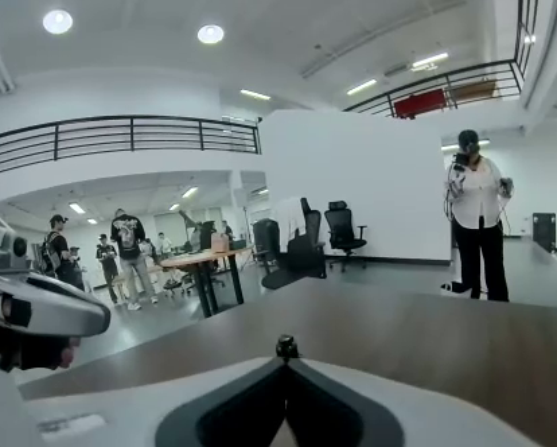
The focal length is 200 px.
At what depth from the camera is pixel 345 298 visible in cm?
38.3

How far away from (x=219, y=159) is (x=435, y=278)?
447.9 cm

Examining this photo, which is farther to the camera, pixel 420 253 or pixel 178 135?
pixel 178 135

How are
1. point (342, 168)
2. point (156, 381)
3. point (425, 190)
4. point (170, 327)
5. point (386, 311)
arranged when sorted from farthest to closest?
point (342, 168) > point (425, 190) > point (170, 327) > point (386, 311) > point (156, 381)

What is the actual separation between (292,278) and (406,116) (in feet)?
15.152

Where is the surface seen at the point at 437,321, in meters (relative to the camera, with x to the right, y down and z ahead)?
(0.240, 0.138, 0.230)

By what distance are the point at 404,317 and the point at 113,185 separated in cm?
484.6

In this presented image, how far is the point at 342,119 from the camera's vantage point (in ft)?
11.167

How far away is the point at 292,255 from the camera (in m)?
1.972

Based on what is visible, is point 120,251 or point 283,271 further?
point 120,251

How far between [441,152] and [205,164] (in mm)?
4221

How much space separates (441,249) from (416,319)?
309.0 centimetres

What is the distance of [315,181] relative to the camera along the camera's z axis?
12.922 ft

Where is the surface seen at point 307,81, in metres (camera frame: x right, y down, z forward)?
(0.955, -5.099, 6.710)

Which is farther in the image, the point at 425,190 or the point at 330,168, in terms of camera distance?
the point at 330,168

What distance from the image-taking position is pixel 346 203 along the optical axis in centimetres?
348.5

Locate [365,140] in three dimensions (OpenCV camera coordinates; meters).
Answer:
(1.403, -1.406, 3.169)

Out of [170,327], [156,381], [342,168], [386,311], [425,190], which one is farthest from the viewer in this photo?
[342,168]

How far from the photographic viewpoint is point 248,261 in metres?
4.883

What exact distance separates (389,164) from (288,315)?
3.292 meters

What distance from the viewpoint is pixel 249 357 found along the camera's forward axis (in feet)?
0.777

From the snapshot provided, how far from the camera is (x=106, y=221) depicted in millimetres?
5558

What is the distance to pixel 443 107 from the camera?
3.315m
